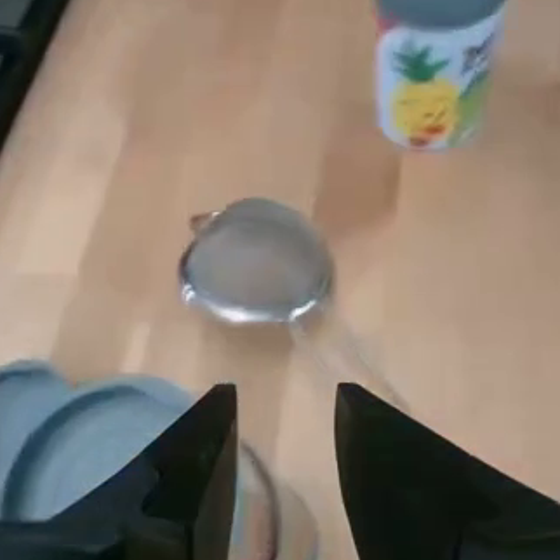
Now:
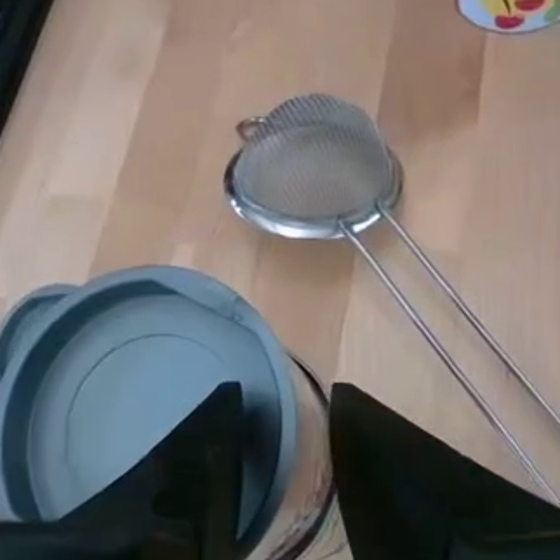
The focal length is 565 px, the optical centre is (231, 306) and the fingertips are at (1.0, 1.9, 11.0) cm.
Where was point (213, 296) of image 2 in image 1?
[173, 396]
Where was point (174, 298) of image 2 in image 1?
[143, 399]
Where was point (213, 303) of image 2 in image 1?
[173, 402]
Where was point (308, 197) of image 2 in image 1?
[253, 285]
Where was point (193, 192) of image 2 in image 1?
[151, 277]
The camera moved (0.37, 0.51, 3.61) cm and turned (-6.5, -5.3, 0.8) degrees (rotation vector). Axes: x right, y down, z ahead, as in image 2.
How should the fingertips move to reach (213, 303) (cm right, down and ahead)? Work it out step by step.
Same point in image 1: (173, 402)
Lens distortion: too large to triangulate
Depth by eye ≈ 11.1 cm
Right of the camera = (x - centre x) × depth / focal length = (213 - 231) × 11.1 / 565 = -0.4 cm
Down from the camera = (y - centre y) × depth / focal length = (303 - 306) × 11.1 / 565 = -0.1 cm
Offset = (right, down, depth) - fingertips = (-0.4, -0.1, 11.1) - (1.0, 1.9, 11.0) = (-1.4, -2.0, 0.1) cm
Is that point where the fingertips would close? maybe
